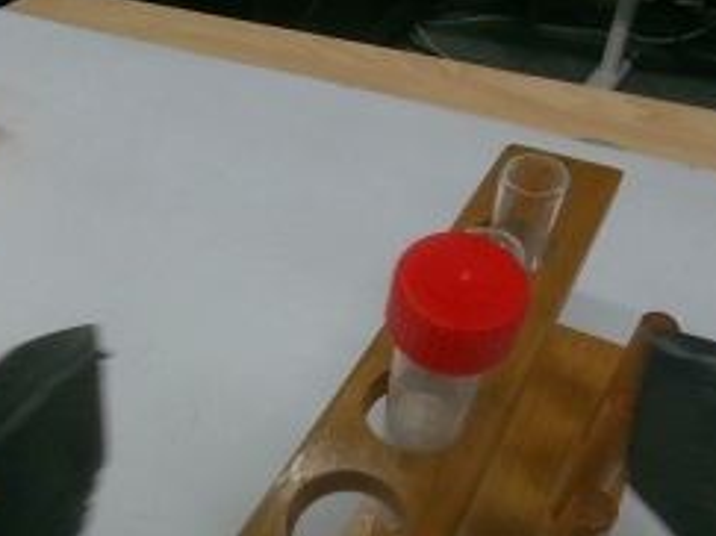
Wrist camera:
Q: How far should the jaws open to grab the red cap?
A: 0.019 meters
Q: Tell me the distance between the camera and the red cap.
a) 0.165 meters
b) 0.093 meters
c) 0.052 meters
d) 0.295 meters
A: b
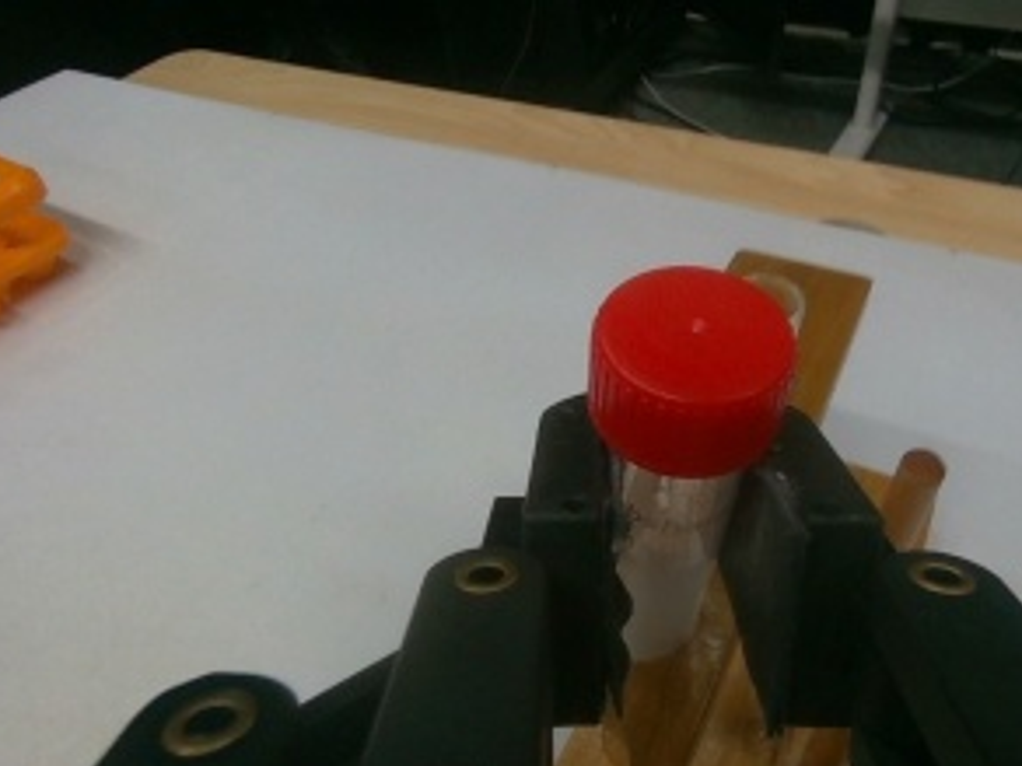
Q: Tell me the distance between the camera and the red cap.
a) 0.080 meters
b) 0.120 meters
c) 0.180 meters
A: a
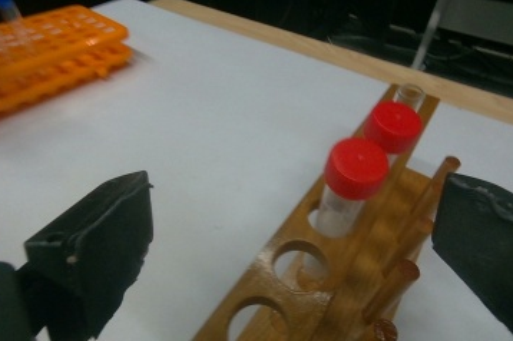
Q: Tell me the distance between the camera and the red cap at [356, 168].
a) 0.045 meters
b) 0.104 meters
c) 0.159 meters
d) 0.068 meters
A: b
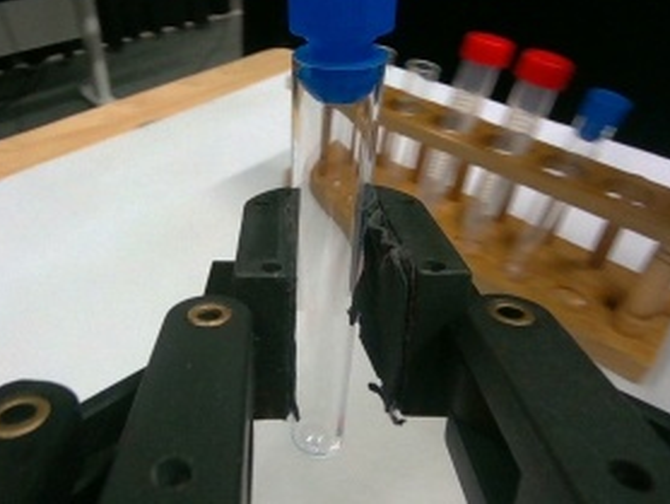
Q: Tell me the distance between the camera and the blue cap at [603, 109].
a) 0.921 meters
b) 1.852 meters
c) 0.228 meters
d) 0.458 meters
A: c
